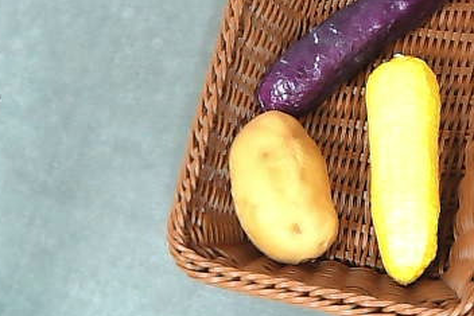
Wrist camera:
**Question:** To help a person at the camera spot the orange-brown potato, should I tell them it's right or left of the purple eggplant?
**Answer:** Left

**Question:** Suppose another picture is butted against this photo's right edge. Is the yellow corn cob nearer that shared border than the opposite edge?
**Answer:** Yes

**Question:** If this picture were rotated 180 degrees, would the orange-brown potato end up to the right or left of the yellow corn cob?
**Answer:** Right

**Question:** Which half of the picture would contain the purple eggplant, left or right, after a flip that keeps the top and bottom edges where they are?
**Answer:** Left

